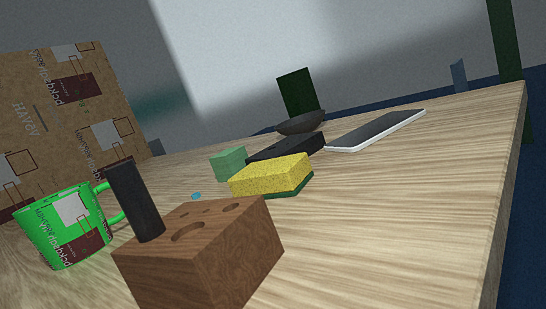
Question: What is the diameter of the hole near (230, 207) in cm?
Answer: 1.3

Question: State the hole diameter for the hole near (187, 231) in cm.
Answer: 2.4

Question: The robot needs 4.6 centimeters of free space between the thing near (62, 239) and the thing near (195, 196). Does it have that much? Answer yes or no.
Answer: yes

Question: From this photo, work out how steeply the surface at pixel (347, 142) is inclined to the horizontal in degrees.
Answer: 0

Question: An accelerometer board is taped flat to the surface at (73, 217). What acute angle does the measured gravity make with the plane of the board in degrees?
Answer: 4

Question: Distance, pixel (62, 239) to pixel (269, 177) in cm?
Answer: 25.7

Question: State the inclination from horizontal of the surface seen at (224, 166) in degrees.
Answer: 90

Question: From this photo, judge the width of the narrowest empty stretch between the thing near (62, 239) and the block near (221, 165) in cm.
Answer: 12.3

